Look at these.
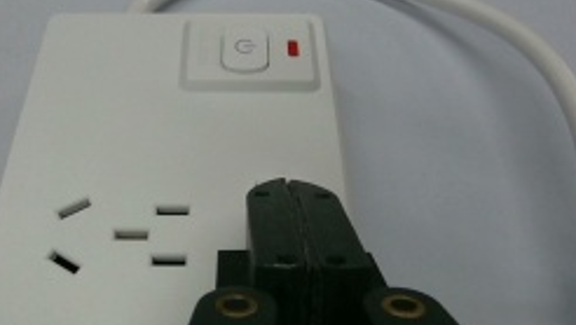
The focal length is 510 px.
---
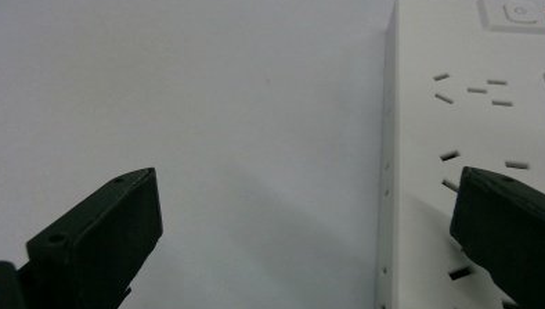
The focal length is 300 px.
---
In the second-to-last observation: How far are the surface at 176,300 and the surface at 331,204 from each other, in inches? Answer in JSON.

{"value_in": 1.6}

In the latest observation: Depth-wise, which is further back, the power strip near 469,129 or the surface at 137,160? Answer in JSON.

{"value": "surface at 137,160"}

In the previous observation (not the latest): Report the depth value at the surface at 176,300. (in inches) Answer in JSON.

{"value_in": 4.2}

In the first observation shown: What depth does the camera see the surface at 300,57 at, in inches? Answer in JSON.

{"value_in": 5.8}

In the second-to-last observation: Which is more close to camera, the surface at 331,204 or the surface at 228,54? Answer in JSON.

{"value": "surface at 331,204"}

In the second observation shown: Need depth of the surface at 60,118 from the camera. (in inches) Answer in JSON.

{"value_in": 7.2}

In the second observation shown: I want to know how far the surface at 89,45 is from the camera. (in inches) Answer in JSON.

{"value_in": 8.7}

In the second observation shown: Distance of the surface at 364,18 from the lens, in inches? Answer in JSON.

{"value_in": 8.2}

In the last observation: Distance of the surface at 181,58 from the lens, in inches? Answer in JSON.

{"value_in": 8.0}

